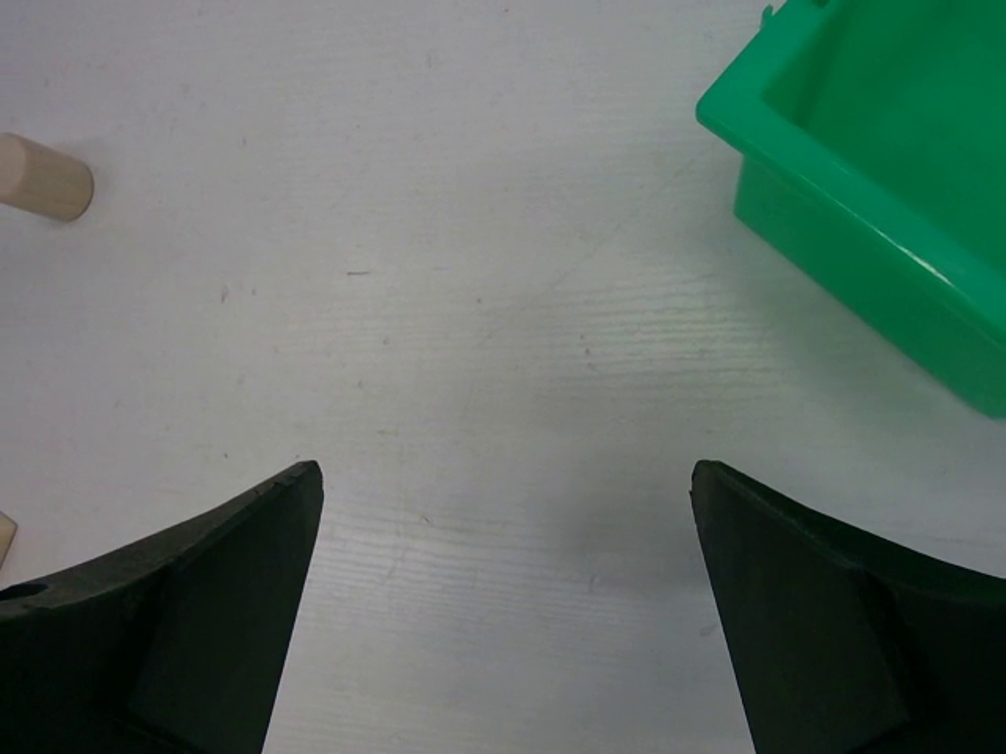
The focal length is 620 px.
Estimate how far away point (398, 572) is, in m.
0.226
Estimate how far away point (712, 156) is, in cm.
20.4
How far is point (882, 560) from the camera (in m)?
0.084
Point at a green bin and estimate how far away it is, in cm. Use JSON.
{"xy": [881, 206], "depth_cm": 12.1}
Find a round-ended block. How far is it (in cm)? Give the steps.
Pixel: (43, 176)
Opposite edges: (30, 213), (52, 149)
Size in the image = √((52 - 30)² + (213 - 149)²) = 68 px
True size ≈ 2.9 cm
Distance from the camera = focal length · true size / size in the image = 620 · 2.9 / 68 = 26.4 cm
